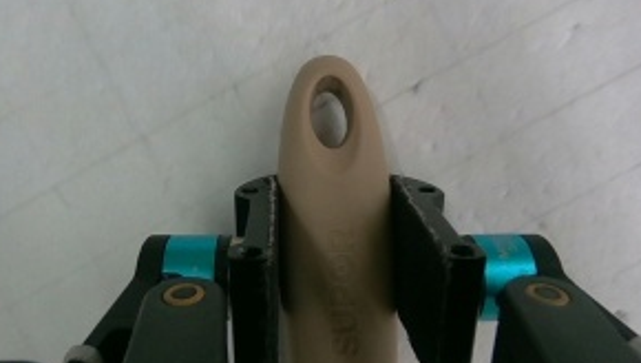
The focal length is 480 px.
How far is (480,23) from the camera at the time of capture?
0.111m

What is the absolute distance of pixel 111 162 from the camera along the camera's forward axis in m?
0.108

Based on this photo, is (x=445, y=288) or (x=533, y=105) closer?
(x=445, y=288)

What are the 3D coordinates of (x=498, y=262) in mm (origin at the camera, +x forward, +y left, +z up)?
(77, -28, -13)

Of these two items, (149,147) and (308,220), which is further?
(149,147)

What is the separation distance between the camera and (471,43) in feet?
0.363

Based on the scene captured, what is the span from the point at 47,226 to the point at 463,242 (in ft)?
0.304

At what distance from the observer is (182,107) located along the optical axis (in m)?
0.109

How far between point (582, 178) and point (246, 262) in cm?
8.4

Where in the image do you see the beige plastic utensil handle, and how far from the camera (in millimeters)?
(337, 266), 82 millimeters

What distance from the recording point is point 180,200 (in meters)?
0.109

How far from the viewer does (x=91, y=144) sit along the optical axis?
4.26 inches

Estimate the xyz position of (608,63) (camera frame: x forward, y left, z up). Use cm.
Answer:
(11.2, -6.4, 2.6)

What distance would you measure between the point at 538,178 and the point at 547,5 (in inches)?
1.51

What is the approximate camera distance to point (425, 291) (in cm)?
7.4

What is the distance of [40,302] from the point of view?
4.26 inches

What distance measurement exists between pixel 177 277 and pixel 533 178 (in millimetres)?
81
